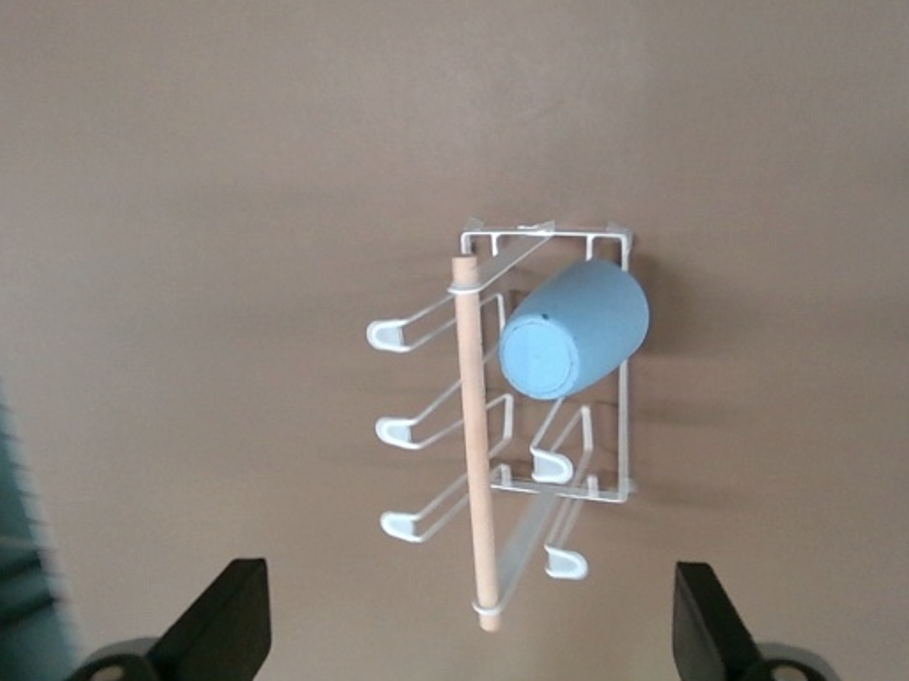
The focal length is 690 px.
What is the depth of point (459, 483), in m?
0.639
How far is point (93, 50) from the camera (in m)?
0.620
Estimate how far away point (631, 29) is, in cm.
47.9
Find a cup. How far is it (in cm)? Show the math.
Location: (576, 328)
Edge pixels: (541, 284), (604, 378)
Apparent size = √((604 − 541)² + (378 − 284)²) = 113 px
True size ≈ 7.0 cm
Distance from the camera = focal length × true size / apparent size = 690 × 7.0 / 113 = 42.7 cm
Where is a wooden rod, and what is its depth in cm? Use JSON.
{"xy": [472, 442], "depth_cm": 41.4}
